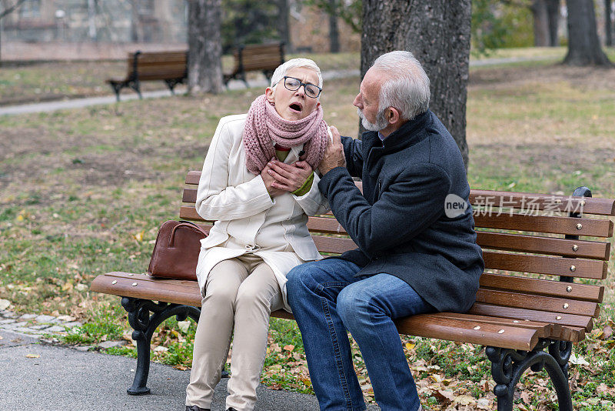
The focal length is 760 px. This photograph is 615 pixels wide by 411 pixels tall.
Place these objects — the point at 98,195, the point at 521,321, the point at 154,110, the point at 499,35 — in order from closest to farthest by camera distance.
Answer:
the point at 521,321, the point at 98,195, the point at 154,110, the point at 499,35

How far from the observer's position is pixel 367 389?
387 cm

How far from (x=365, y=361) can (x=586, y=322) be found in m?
0.92

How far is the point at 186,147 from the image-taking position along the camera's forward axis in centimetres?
1023

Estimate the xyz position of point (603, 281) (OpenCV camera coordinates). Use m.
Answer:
(1.96, 0.50, 5.03)

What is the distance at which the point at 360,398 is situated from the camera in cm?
313

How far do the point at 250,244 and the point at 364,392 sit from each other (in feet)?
3.25

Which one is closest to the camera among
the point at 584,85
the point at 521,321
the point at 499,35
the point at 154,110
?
the point at 521,321

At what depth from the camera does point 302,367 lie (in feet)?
13.7

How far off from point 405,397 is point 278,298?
0.74 m

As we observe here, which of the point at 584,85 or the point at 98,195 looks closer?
the point at 98,195

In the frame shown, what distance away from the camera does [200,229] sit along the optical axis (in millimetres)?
3785

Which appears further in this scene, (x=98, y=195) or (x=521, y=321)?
(x=98, y=195)

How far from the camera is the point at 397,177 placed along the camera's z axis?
10.2 feet

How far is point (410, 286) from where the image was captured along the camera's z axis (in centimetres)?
309

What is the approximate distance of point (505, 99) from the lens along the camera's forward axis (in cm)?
1417

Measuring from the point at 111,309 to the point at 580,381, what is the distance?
2.94 m

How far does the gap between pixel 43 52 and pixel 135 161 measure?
726 inches

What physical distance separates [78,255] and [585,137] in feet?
22.8

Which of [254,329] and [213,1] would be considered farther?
[213,1]

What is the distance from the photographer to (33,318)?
504 centimetres

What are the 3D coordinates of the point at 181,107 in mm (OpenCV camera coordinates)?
(-2218, -1719, 13328)

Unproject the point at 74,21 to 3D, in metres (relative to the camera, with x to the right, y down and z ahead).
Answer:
(-9.16, -7.25, 29.92)
